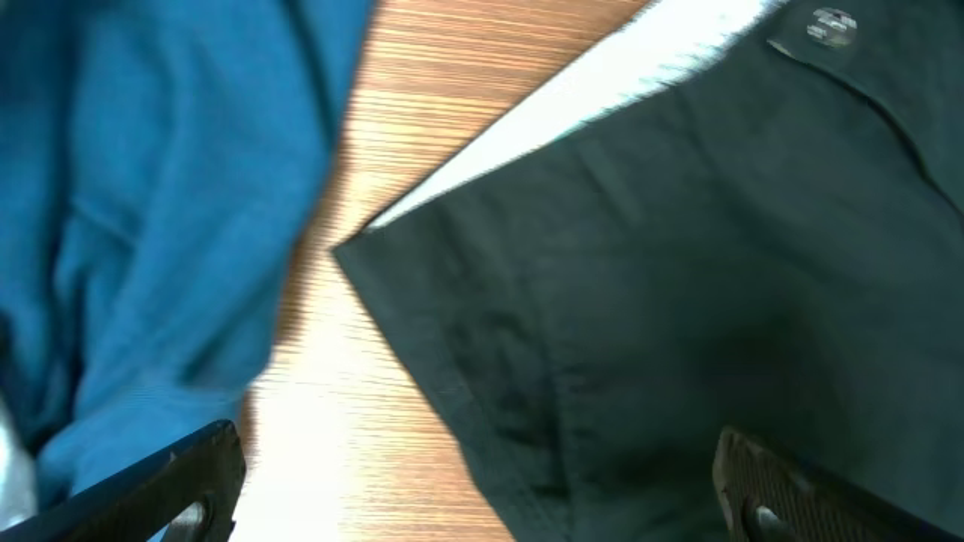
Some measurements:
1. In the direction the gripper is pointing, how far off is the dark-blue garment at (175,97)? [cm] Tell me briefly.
About 12.8 cm, forward only.
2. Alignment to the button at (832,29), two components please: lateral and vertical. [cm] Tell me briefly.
Shift it 15.6 cm to the right and 7.5 cm up.
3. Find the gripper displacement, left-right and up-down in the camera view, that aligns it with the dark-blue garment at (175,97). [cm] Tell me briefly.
Move 11.9 cm to the left and 5.0 cm up.
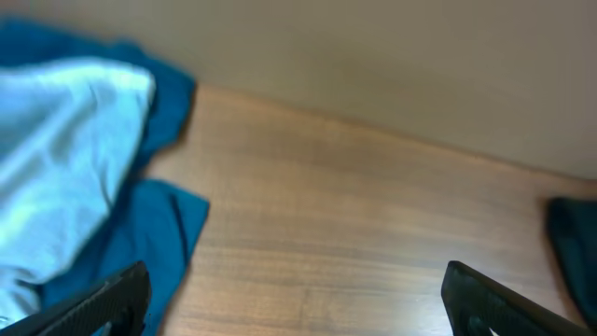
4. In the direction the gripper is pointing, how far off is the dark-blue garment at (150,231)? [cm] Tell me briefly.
About 23.4 cm, forward only.
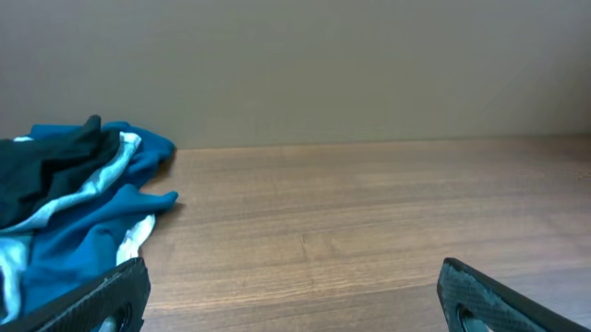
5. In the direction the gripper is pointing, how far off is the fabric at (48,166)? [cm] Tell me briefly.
About 26.1 cm, forward only.
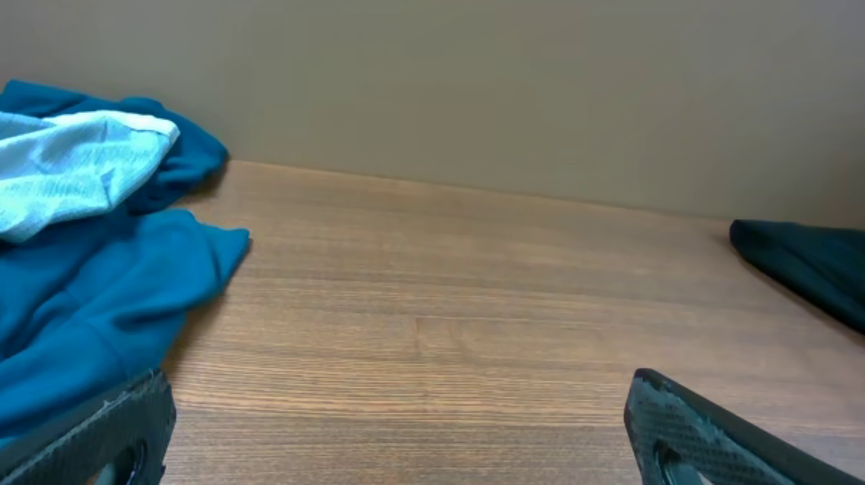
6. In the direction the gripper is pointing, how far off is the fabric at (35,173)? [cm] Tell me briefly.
About 29.5 cm, forward only.
